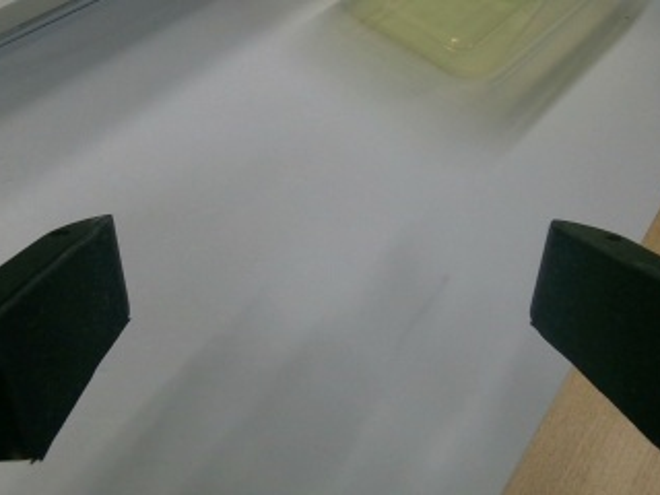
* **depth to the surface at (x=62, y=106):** 17.4 cm.
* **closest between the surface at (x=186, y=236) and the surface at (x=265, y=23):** The surface at (x=186, y=236).
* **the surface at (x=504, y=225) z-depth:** 16.8 cm.
